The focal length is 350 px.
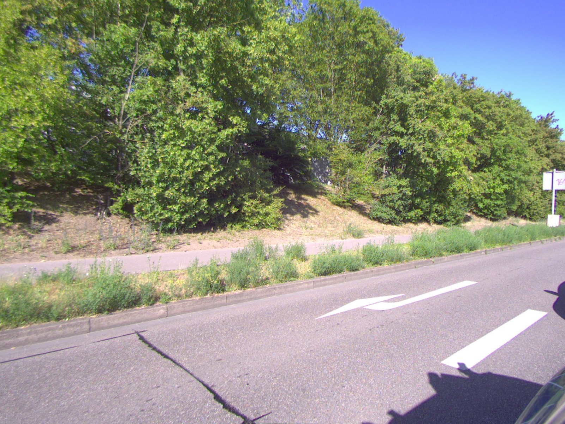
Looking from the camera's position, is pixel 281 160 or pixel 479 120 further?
pixel 479 120

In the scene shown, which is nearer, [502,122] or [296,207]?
[296,207]

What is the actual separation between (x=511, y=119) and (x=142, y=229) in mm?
30442

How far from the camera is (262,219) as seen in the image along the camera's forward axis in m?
13.1

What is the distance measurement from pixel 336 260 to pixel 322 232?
6.40 metres

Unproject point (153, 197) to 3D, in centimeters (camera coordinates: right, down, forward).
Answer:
(-377, -41, 1013)

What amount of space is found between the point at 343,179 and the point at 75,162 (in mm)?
12986

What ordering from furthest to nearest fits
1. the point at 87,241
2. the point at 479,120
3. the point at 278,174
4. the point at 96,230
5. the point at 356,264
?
1. the point at 479,120
2. the point at 278,174
3. the point at 96,230
4. the point at 87,241
5. the point at 356,264

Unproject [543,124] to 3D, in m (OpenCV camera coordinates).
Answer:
(28.83, -9.35, 39.02)

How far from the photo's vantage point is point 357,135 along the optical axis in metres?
22.3

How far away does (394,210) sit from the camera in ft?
58.9

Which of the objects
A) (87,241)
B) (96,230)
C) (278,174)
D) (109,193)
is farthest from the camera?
(278,174)

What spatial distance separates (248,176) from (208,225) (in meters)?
2.43

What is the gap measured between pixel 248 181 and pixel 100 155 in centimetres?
503

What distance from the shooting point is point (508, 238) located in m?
14.6

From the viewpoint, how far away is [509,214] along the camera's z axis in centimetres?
2992

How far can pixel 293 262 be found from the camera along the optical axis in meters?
8.17

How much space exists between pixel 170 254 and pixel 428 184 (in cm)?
1584

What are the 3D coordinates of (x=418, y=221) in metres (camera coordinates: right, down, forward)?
(7.99, 0.51, 20.70)

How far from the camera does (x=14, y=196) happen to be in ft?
27.8

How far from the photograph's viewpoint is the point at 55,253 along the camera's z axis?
7819 mm

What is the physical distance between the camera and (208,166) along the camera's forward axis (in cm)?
1049

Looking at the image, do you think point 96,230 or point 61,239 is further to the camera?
point 96,230
